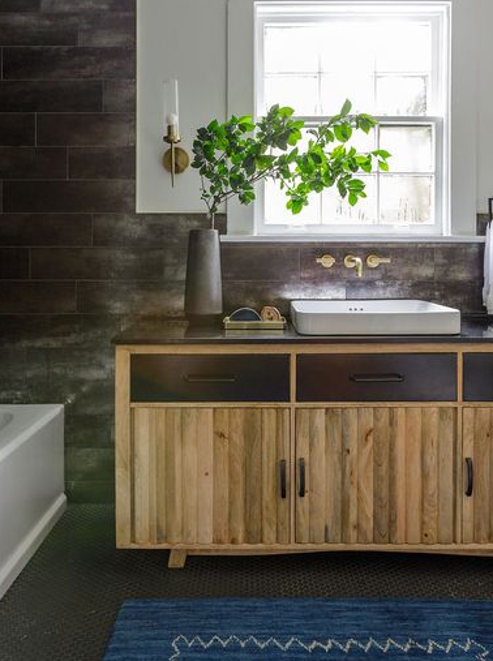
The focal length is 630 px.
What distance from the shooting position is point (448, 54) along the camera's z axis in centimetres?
283

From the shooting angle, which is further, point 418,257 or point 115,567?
point 418,257

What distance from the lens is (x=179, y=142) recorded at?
9.40 ft

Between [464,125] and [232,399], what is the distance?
5.52 feet

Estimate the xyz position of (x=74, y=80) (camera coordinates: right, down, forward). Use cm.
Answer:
(-79, -116, 287)

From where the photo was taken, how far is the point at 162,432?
2.32 meters

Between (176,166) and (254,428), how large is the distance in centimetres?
128

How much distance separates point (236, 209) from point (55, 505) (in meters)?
1.56

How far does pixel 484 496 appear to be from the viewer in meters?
2.31

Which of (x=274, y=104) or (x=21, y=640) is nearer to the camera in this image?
(x=21, y=640)

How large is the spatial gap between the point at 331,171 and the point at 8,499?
6.00 ft

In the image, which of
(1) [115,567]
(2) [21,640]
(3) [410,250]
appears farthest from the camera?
(3) [410,250]

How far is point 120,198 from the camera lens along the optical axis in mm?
2903

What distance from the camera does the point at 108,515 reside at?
2.89 metres

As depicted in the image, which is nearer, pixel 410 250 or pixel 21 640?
pixel 21 640

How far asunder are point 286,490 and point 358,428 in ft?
1.14

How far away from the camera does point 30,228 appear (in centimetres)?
294

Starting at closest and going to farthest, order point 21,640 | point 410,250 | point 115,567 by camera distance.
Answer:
1. point 21,640
2. point 115,567
3. point 410,250

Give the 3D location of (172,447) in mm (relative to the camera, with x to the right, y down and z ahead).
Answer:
(-269, 428, 2325)

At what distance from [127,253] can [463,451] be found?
169 cm

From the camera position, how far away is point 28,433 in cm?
250

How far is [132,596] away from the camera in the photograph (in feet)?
7.32

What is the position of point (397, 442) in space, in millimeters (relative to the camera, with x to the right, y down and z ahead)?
(551, 409, 2301)
